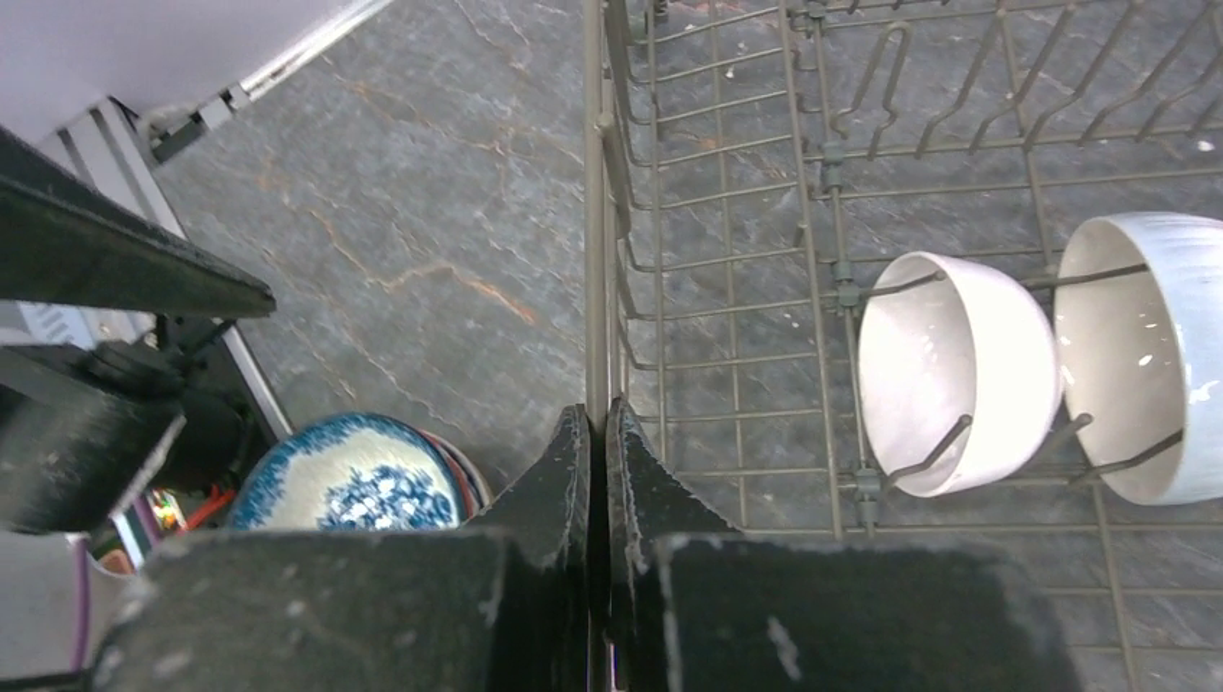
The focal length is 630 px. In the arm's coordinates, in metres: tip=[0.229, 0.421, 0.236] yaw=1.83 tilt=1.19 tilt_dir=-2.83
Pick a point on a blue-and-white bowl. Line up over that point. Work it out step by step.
Blue-and-white bowl: pixel (354, 476)
Spot straight below the gripper: (654, 490)
Error right in the image ≈ -0.155 m
Error up in the image ≈ 0.004 m
Image right, in the arm's axes = (cos(yaw), sin(yaw)) = (cos(1.83), sin(1.83)) = (-0.256, 0.967)
Image up, in the arm's axes = (-sin(yaw), cos(yaw)) = (-0.967, -0.256)
Move = error right × image right + error up × image up = -0.155 × (-0.256, 0.967) + 0.004 × (-0.967, -0.256) = (0.036, -0.151) m
Goal = tip + move = (0.229, 0.421) + (0.036, -0.151) = (0.265, 0.270) m
Distance to move = √(0.036² + (-0.151)²) = 0.155 m
Lined up already (within 0.02 m)? 0.155 ≥ 0.02, so no
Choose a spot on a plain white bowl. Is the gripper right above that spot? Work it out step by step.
Plain white bowl: pixel (956, 359)
Spot straight below the gripper: (654, 490)
Error right in the image ≈ 0.153 m
Error up in the image ≈ 0.057 m
Image right, in the arm's axes = (cos(yaw), sin(yaw)) = (cos(1.83), sin(1.83)) = (-0.256, 0.967)
Image up, in the arm's axes = (-sin(yaw), cos(yaw)) = (-0.967, -0.256)
Move = error right × image right + error up × image up = 0.153 × (-0.256, 0.967) + 0.057 × (-0.967, -0.256) = (-0.094, 0.133) m
Goal = tip + move = (0.229, 0.421) + (-0.094, 0.133) = (0.135, 0.554) m
Distance to move = √((-0.094)² + 0.133²) = 0.163 m
Lined up (within 0.02 m)? 0.163 ≥ 0.02, so no
